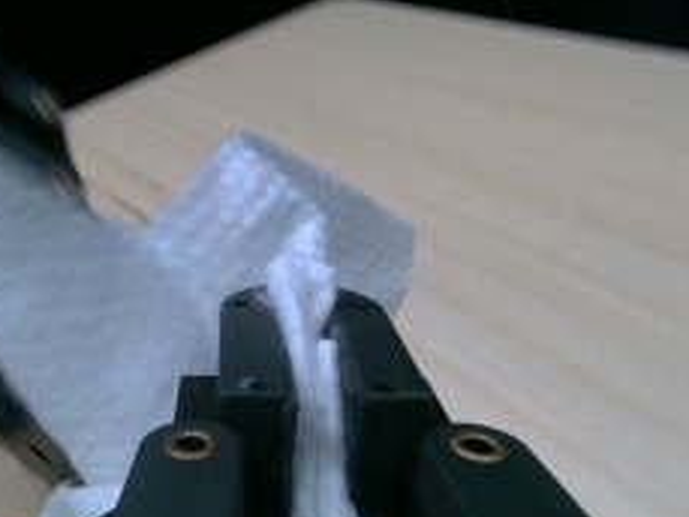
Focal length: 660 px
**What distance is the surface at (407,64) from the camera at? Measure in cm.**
Estimated at 49.0 cm.

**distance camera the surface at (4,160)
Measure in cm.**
About 14.0 cm from the camera.

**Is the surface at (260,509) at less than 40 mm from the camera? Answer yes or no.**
No.

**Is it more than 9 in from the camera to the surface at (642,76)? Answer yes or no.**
Yes.

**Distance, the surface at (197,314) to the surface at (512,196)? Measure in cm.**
It's about 25.6 cm.

